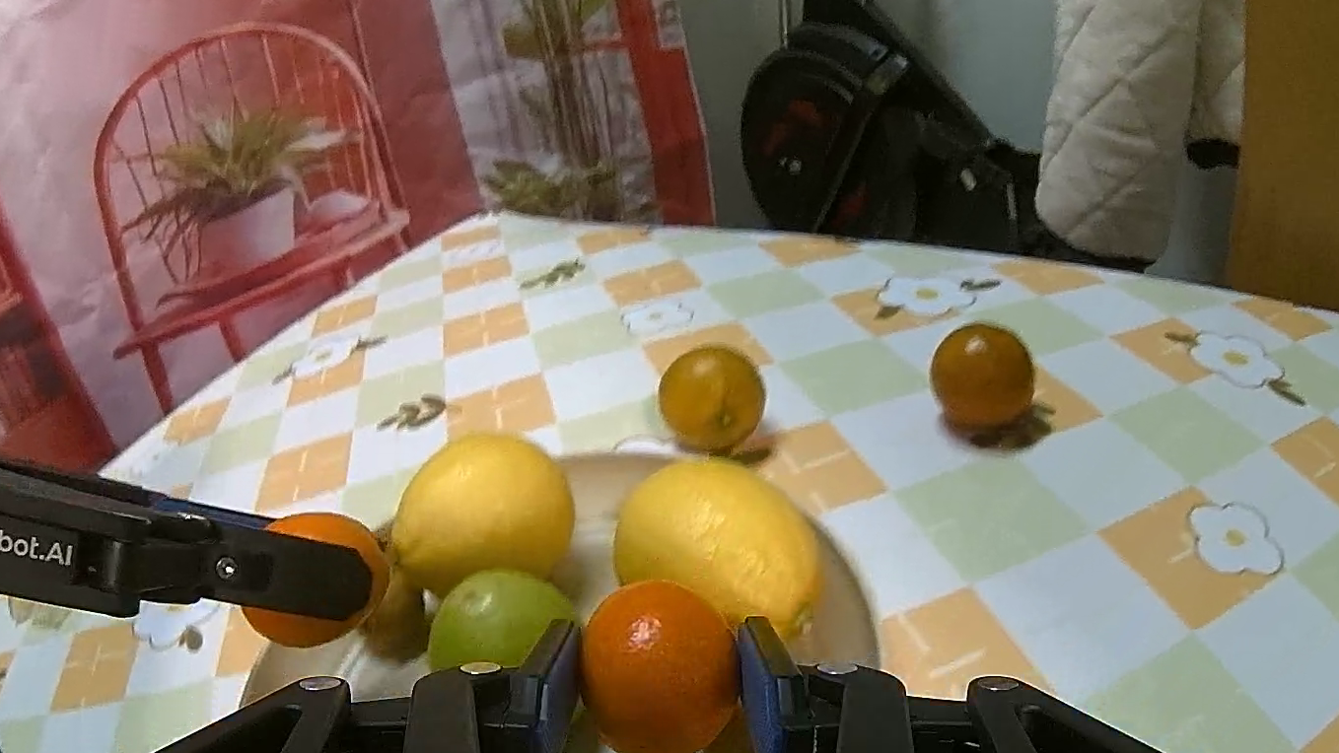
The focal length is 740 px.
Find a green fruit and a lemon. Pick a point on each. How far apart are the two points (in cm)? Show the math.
Green fruit: pixel (498, 613), depth ≈ 18.7 cm
Lemon: pixel (712, 529), depth ≈ 19.3 cm
Difference in the image plane ≈ 6.0 cm
Depth difference = 19.3 − 18.7 = 0.6 cm
Total distance = √(difference in the image plane² + depth difference²) = √(6.0² + 0.6²) = 6.0 cm
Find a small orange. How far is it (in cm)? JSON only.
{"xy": [657, 662], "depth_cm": 12.9}
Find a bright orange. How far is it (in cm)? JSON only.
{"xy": [980, 374], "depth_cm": 26.8}
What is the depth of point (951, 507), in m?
0.258
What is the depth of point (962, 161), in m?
0.812
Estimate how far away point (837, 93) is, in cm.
112.2
